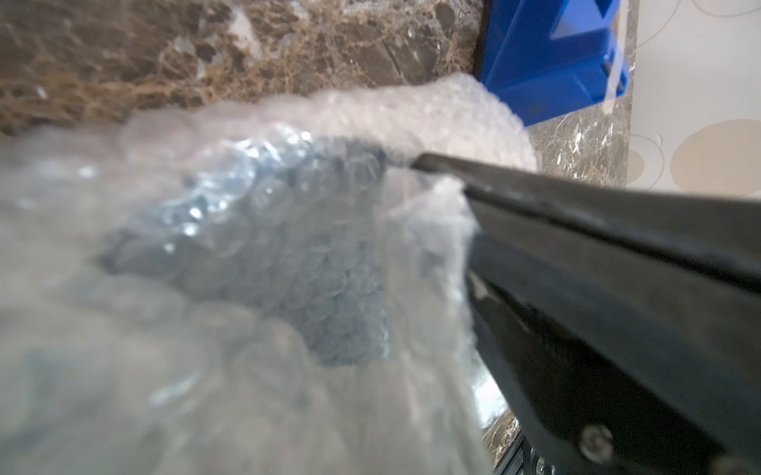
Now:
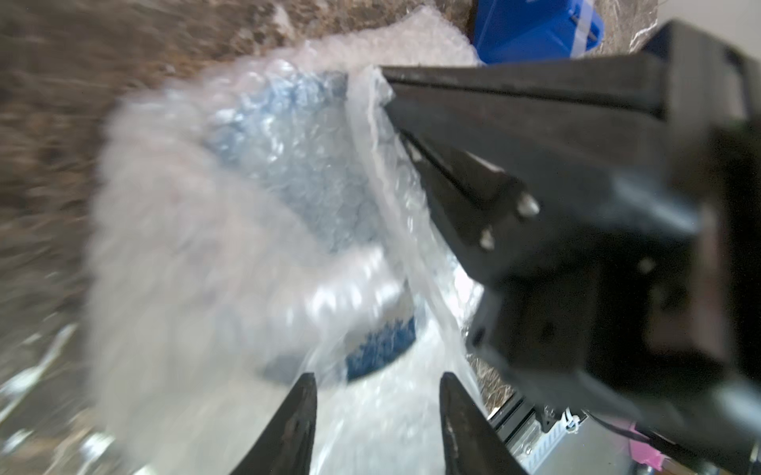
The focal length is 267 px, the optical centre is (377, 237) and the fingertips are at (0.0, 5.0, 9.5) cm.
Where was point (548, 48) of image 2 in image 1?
[571, 94]
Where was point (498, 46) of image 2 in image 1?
[512, 85]
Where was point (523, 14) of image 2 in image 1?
[545, 52]
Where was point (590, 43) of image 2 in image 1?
[616, 92]
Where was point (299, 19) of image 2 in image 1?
[268, 32]
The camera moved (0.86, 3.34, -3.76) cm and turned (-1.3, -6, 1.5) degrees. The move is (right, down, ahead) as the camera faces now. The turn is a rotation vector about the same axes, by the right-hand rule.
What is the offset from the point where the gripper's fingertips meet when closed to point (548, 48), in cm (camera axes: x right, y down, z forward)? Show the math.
In image 1: (571, 94)
Lens distortion: small
With the camera's turn undone = (571, 94) rotated by (1.3, 6, -1.5) degrees = (616, 67)
Shift in x = 616 - 548 = 68 px
Pixels from centre = 616 - 377 = 239 px
Depth = (focal length * move right - pixels from centre * move ahead) / shift = (267 * 0.86 - 239 * (-3.76)) / 68 = (229.62 - (-898.64)) / 68 = 1128.26 / 68 = 16.6 cm
Right of the camera ≈ 10.7 cm
Down from the camera ≈ -11.1 cm
Offset = (right, down, depth) - fingertips = (10.7, -11.1, 16.6) - (0.0, 5.0, 9.5) = (10.7, -16.1, 7.1) cm
Between the fingers? no
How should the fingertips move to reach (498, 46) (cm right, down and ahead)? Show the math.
In image 1: (512, 85)
Lens distortion: small
With the camera's turn undone = (512, 85) rotated by (1.3, 6, -1.5) degrees = (547, 63)
Shift in x = 547 - 498 = 49 px
Pixels from centre = 547 - 377 = 170 px
Depth = (focal length * move right - pixels from centre * move ahead) / shift = (267 * 0.86 - 170 * (-3.76)) / 49 = (229.62 - (-639.2)) / 49 = 868.82 / 49 = 17.7 cm
Right of the camera ≈ 8.1 cm
Down from the camera ≈ -11.9 cm
Offset = (right, down, depth) - fingertips = (8.1, -11.9, 17.7) - (0.0, 5.0, 9.5) = (8.1, -16.9, 8.2) cm
Between the fingers? no
